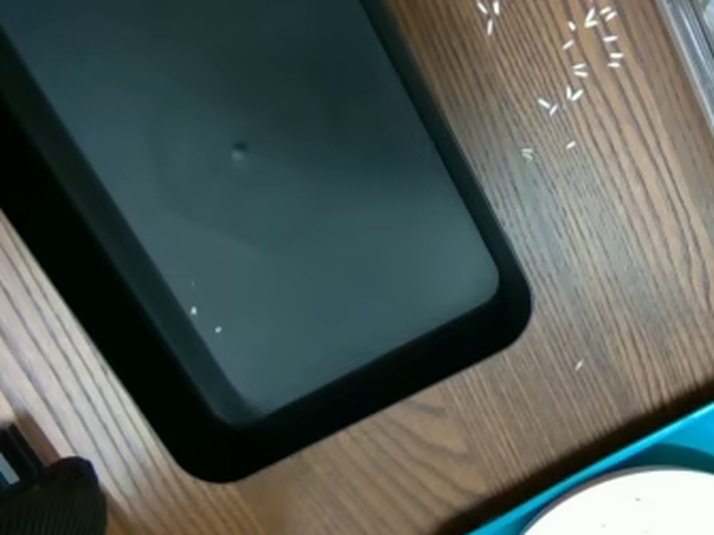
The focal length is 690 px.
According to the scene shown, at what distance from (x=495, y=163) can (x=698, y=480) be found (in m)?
0.202

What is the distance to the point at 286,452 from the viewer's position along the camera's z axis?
0.363 metres

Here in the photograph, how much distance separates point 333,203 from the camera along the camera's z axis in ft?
1.117

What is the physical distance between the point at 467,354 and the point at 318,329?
0.251ft

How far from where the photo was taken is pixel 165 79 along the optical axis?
0.332 meters

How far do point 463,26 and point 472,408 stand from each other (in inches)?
7.62

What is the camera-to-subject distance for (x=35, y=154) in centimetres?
34.3

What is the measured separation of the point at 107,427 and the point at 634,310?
28.1cm

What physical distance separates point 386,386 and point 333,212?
9.3 centimetres

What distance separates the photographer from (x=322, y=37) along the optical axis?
1.055 ft

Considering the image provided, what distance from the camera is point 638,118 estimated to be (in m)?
0.322

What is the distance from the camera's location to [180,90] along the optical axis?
1.091 ft

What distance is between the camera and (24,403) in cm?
37.9

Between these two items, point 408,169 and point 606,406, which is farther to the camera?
point 606,406

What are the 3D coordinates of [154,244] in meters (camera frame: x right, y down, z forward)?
(-0.097, -0.012, 0.352)

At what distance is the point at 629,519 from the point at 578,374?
0.088 meters

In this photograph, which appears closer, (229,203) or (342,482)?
(229,203)

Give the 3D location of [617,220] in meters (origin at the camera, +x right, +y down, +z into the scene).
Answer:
(0.131, -0.023, 0.335)

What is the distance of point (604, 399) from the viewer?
35.9 centimetres

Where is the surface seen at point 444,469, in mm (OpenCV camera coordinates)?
(48, 110, 375)

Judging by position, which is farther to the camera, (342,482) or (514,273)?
(342,482)
